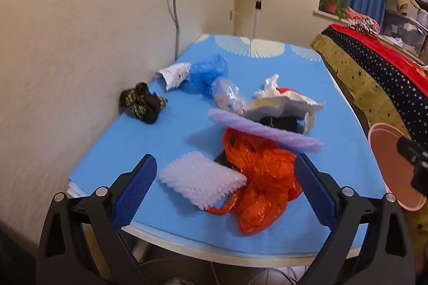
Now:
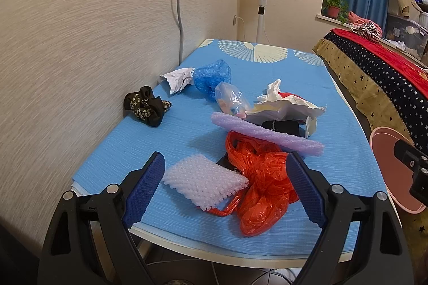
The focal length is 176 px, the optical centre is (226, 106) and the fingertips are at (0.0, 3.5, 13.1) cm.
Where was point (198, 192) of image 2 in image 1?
[195, 190]
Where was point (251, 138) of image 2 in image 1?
[249, 135]
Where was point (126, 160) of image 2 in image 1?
[122, 159]
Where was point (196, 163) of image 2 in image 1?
[193, 160]
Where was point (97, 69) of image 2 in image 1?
[92, 65]
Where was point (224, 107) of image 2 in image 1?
[220, 102]
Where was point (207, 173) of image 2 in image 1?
[204, 171]
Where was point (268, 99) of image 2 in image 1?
[265, 95]
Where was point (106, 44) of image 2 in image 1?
[102, 41]
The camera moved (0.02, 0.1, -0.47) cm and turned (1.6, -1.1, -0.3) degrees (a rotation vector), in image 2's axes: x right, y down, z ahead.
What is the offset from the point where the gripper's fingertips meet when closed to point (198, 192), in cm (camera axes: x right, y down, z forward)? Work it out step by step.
In image 1: (195, 190)
Lens distortion: too large to triangulate
Depth by eye ≈ 15.6 cm
Right of the camera ≈ -2.7 cm
Down from the camera ≈ 8.3 cm
Offset = (right, down, depth) − fingertips = (-2.7, 8.3, 15.6) − (0.0, 3.5, 13.1) = (-2.7, 4.8, 2.5) cm
Would closing now pinch that exact spot? no
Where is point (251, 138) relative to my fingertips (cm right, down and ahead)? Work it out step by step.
In image 1: (249, 135)
Lens distortion: small
Corrected for the turn = (249, 135) rotated by (-1.6, 1.1, 0.3) degrees = (252, 140)
Parallax in y = 140 − 138 = 2 px, too small to triangulate
Depth by eye ≈ 21.8 cm
Right of the camera = (x − centre x) × depth ÷ focal length = (251 − 226) × 21.8 ÷ 176 = 3.1 cm
Down from the camera = (y − centre y) × depth ÷ focal length = (138 − 106) × 21.8 ÷ 176 = 4.0 cm
Offset = (right, down, depth) − fingertips = (3.1, 4.0, 21.8) − (0.0, 3.5, 13.1) = (3.1, 0.5, 8.7) cm
Would closing now pinch that exact spot? no
